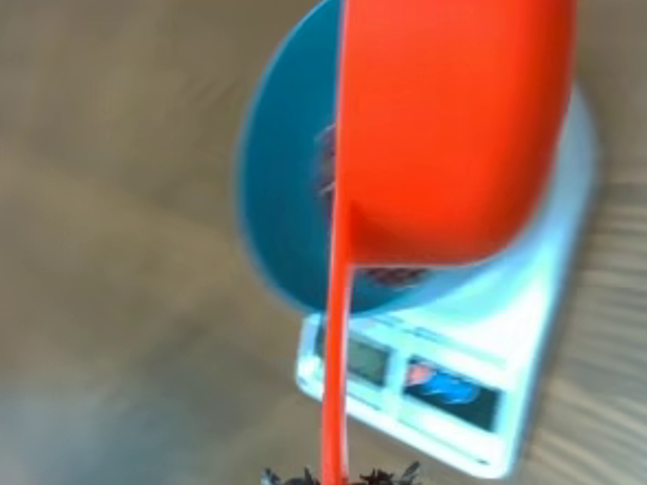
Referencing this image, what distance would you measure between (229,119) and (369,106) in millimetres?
495

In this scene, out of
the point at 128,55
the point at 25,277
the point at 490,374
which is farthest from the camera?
the point at 25,277

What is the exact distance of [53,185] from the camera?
778 mm

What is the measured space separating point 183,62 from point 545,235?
1.356ft

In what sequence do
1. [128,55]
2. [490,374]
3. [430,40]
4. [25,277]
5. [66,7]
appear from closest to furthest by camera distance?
[430,40] → [490,374] → [128,55] → [25,277] → [66,7]

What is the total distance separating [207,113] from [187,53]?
76mm

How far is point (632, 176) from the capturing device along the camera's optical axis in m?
0.34

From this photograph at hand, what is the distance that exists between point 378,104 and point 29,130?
0.83m

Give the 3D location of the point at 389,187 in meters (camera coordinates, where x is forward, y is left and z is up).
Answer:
(0.107, -0.010, 0.008)

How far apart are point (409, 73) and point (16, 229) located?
80.5 centimetres

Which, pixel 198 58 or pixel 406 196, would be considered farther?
pixel 198 58

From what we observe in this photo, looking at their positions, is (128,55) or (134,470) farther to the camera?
(128,55)

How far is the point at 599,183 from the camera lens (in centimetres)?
35.6

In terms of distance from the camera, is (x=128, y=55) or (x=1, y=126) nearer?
(x=128, y=55)

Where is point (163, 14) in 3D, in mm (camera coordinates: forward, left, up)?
(689, 151, 217)

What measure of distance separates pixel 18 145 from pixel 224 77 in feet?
1.25

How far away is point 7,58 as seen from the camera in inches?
36.96

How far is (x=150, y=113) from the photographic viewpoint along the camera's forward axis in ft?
2.20

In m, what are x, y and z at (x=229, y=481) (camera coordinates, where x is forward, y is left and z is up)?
(0.506, 0.066, -0.170)

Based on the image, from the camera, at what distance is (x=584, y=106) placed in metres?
0.37

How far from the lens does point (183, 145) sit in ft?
2.04

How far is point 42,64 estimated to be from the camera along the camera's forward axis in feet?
2.82

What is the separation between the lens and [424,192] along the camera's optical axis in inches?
4.23
